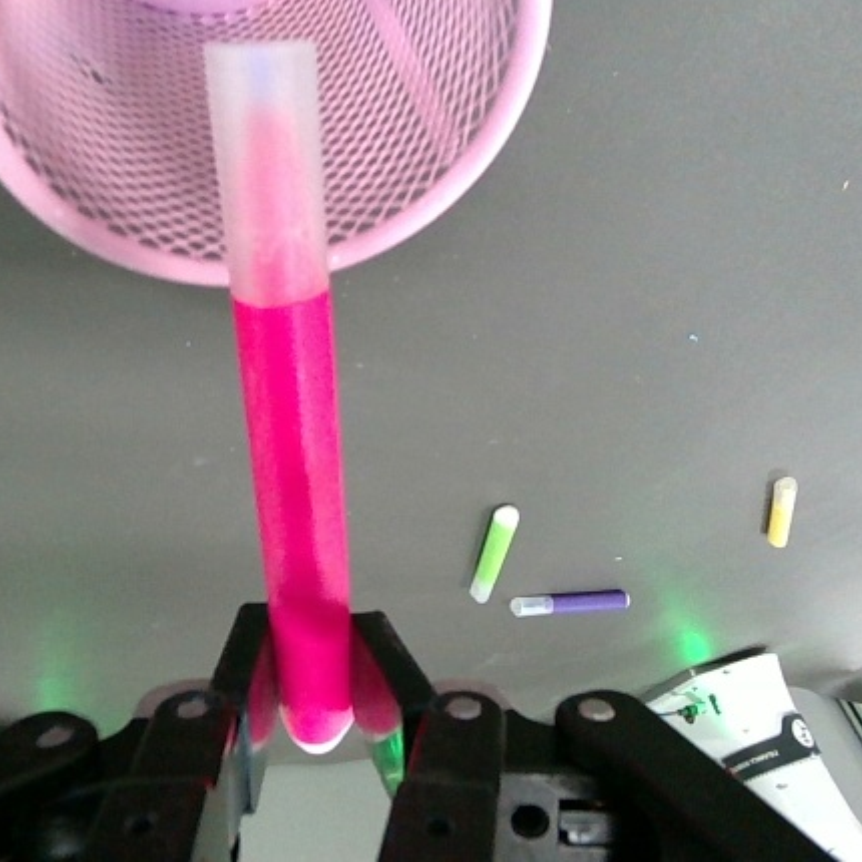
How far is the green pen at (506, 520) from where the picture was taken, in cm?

48.8 centimetres

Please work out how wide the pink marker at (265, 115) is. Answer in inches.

0.6 inches

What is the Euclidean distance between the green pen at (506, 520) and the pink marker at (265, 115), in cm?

41.1 centimetres

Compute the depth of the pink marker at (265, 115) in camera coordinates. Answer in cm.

10.7 centimetres

